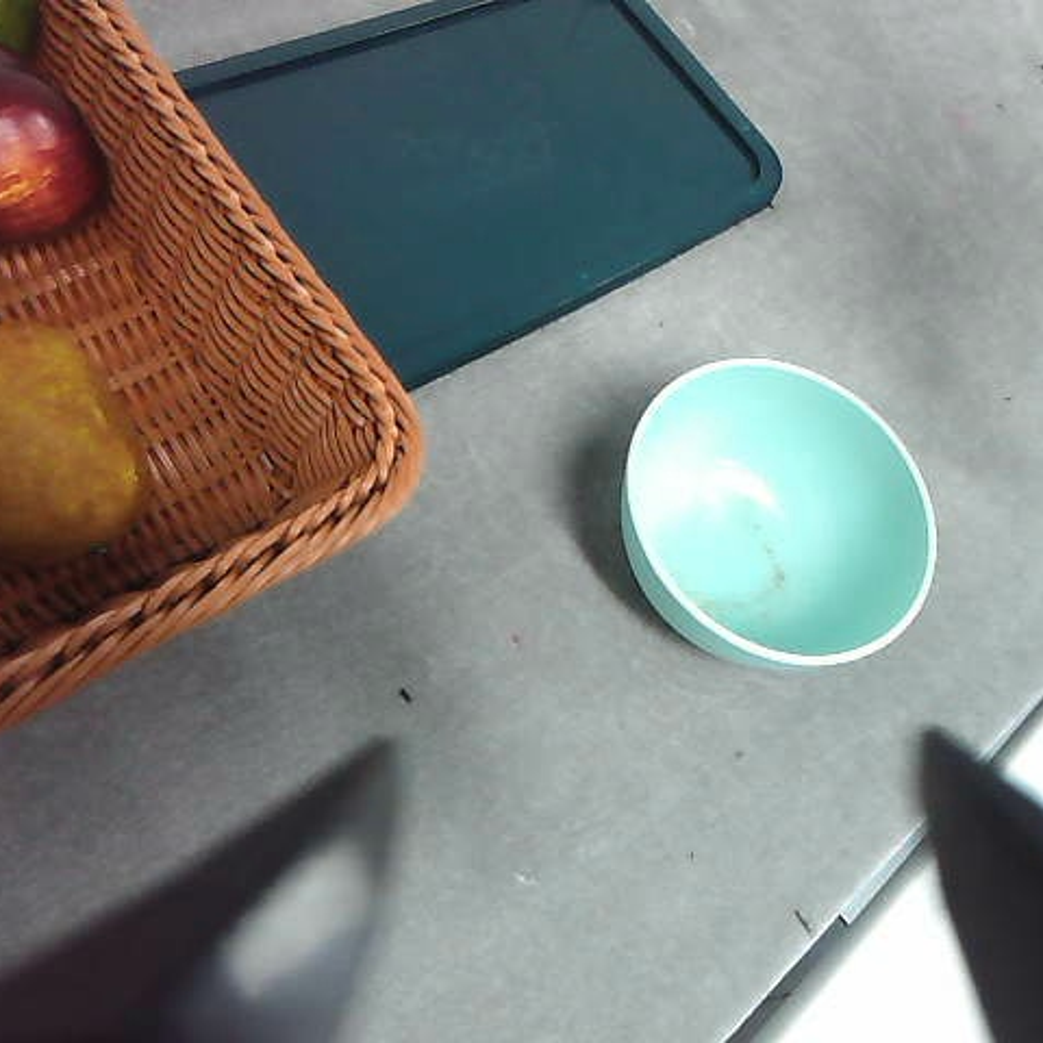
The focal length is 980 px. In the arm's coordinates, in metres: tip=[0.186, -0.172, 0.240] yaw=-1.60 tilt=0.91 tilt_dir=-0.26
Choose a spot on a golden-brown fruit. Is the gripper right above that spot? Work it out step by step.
Golden-brown fruit: at (38, 448)
Going straight down, the gripper lands at: (468, 957)
Error right in the picture ≈ -0.137 m
Error up in the picture ≈ 0.119 m
Picture right, in the arm's axes = (cos(yaw), sin(yaw)) = (cos(-1.60), sin(-1.60)) = (-0.029, -1.000)
Picture up, in the arm's axes = (-sin(yaw), cos(yaw)) = (1.000, -0.029)
Move = error right × picture right + error up × picture up = -0.137 × (-0.029, -1.000) + 0.119 × (1.000, -0.029) = (0.123, 0.134) m
Target = tip + move = (0.186, -0.172) + (0.123, 0.134) = (0.309, -0.038) m
Length of the move = √(0.123² + 0.134²) = 0.182 m
Lined up (within 0.02 m)? 0.182 ≥ 0.02, so no
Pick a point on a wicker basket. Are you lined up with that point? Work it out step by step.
Wicker basket: at (231, 437)
Going straight down, the gripper lands at: (468, 957)
Error right in the picture ≈ -0.099 m
Error up in the picture ≈ 0.160 m
Picture right, in the arm's axes = (cos(yaw), sin(yaw)) = (cos(-1.60), sin(-1.60)) = (-0.029, -1.000)
Picture up, in the arm's axes = (-sin(yaw), cos(yaw)) = (1.000, -0.029)
Move = error right × picture right + error up × picture up = -0.099 × (-0.029, -1.000) + 0.160 × (1.000, -0.029) = (0.163, 0.094) m
Target = tip + move = (0.186, -0.172) + (0.163, 0.094) = (0.349, -0.078) m
Length of the move = √(0.163² + 0.094²) = 0.188 m
Lined up (within 0.02 m)? 0.188 ≥ 0.02, so no
